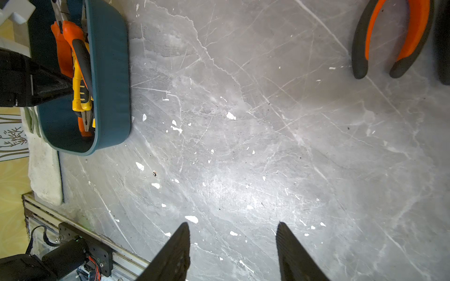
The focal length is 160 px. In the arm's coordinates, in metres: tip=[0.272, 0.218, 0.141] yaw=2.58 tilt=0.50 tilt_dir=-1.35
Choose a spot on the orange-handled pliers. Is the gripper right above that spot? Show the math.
Orange-handled pliers: at (358, 57)
Spot straight below the gripper: (265, 169)
Offset right in the image: about 0.092 m
Offset up in the image: about 0.123 m
Image right, in the arm's axes = (cos(yaw), sin(yaw)) = (cos(2.58), sin(2.58)) = (-0.846, 0.533)
Image up, in the arm's axes = (-sin(yaw), cos(yaw)) = (-0.533, -0.846)
Move = offset right * image right + offset up * image up = 0.092 * (-0.846, 0.533) + 0.123 * (-0.533, -0.846) = (-0.143, -0.055) m
Target = tip + move = (0.272, 0.218) + (-0.143, -0.055) = (0.129, 0.163) m
Length of the move = sqrt((-0.143)^2 + (-0.055)^2) = 0.153 m
Lined up (within 0.02 m)? 0.153 >= 0.02, so no
